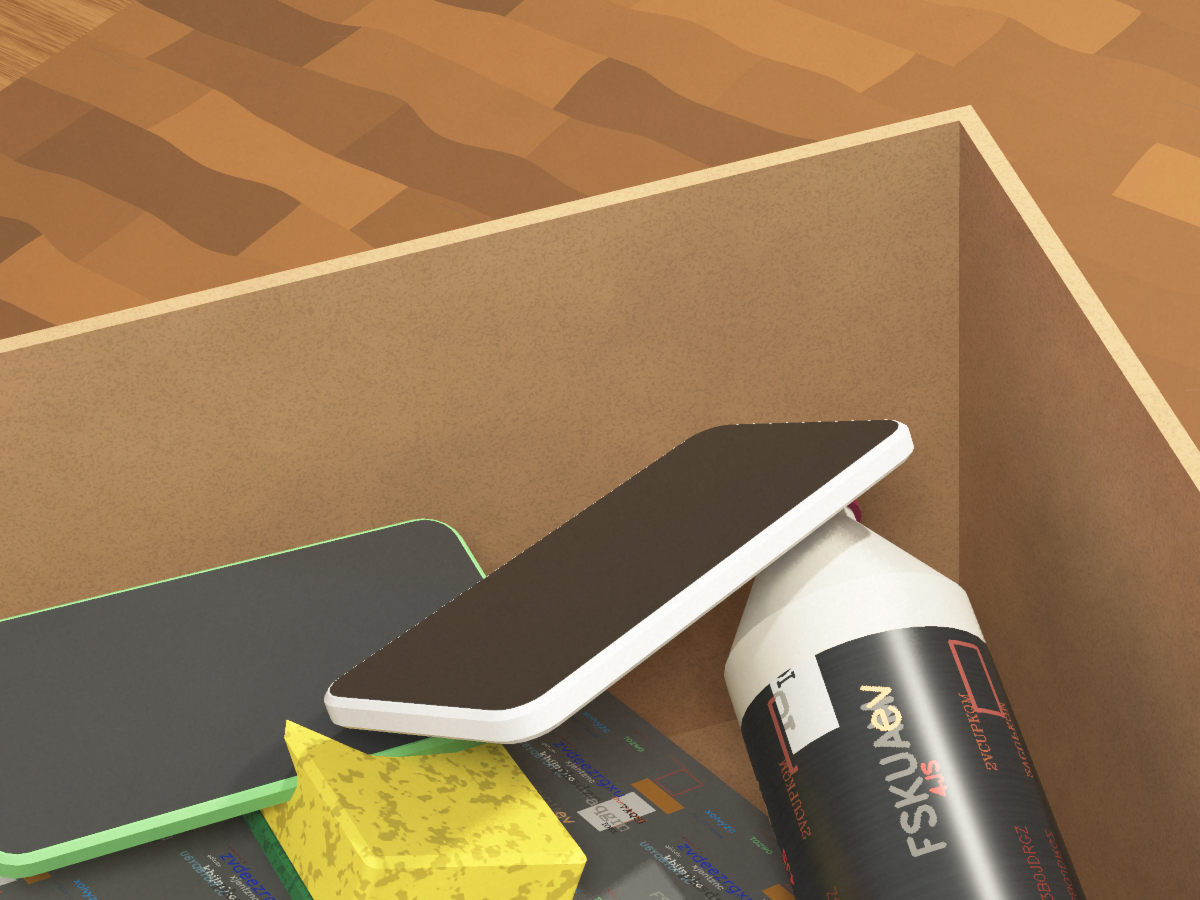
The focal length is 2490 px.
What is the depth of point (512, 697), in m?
0.543
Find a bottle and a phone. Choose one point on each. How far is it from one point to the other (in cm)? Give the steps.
Bottle: pixel (886, 732), depth ≈ 59.2 cm
Phone: pixel (615, 582), depth ≈ 58.9 cm
Offset across the image ≈ 7.4 cm
Depth offset = 59.2 − 58.9 = 0.3 cm
Straight-line distance = √(offset across the image² + depth offset²) = √(7.4² + 0.3²) = 7.4 cm
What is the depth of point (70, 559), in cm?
68.7
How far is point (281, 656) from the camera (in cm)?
62.4
